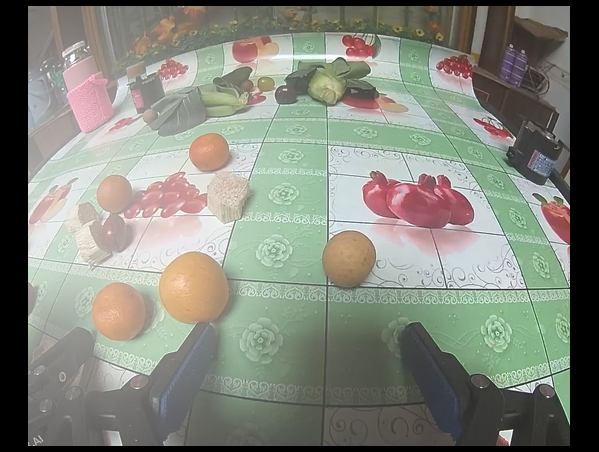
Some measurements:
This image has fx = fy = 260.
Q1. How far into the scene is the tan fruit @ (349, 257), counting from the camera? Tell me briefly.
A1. From where the picture was taken, the tan fruit @ (349, 257) is about 11.8cm away.

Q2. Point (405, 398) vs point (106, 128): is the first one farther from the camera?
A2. no

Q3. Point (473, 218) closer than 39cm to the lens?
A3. yes

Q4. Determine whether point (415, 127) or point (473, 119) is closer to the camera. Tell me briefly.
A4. For point (415, 127) versus point (473, 119), closer to the camera is point (415, 127).

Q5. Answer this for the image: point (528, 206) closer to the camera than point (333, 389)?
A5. no

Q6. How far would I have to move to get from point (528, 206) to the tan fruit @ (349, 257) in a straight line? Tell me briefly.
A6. The straight-line distance between point (528, 206) and the tan fruit @ (349, 257) is 20.5cm.

